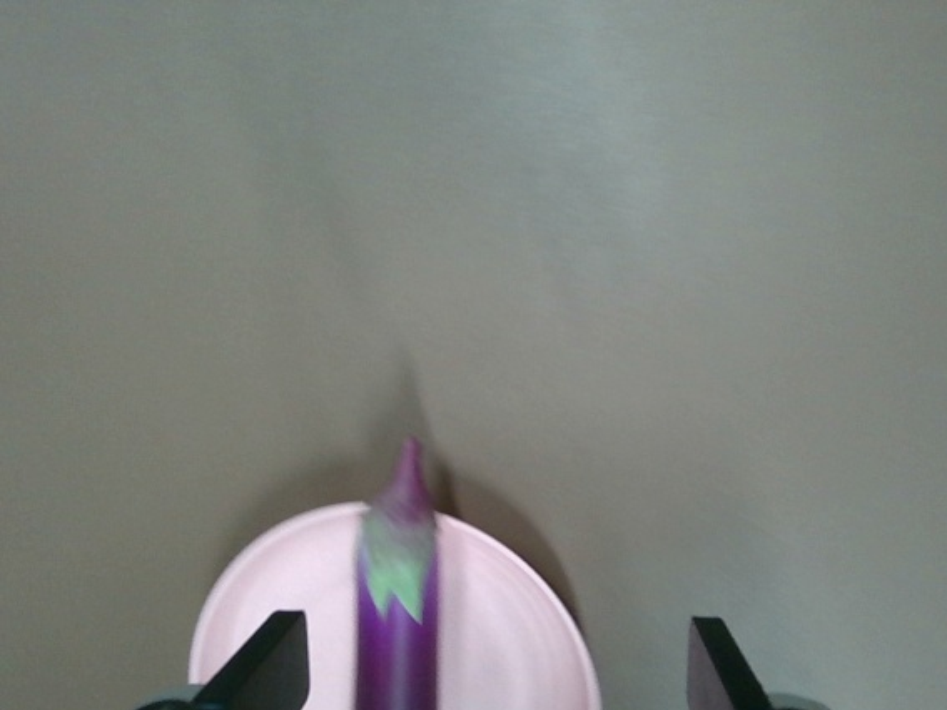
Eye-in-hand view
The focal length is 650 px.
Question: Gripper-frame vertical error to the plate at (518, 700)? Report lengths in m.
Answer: It's 0.09m down.

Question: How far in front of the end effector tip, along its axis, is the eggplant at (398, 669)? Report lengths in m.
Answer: Something like 0.09m.

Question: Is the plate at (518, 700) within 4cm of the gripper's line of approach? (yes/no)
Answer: no

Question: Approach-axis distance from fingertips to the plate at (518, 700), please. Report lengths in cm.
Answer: 14cm.

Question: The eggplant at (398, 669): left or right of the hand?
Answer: Left, I think.

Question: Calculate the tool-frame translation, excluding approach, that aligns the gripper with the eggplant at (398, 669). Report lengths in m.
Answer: It's 0.05m left and 0.05m down.

